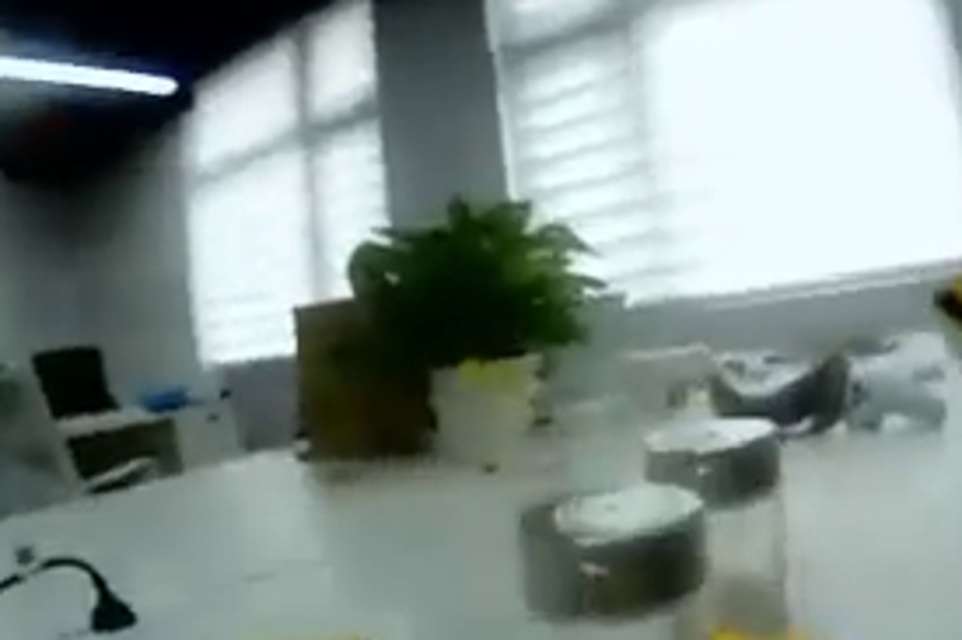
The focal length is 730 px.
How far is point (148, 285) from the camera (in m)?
4.470
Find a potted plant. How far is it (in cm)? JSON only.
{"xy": [470, 295], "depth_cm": 103.7}
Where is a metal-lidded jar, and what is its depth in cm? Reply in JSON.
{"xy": [725, 463], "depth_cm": 26.7}
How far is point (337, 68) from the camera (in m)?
3.461
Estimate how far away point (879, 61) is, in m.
2.162
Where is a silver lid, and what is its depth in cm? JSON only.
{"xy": [617, 550], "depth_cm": 18.8}
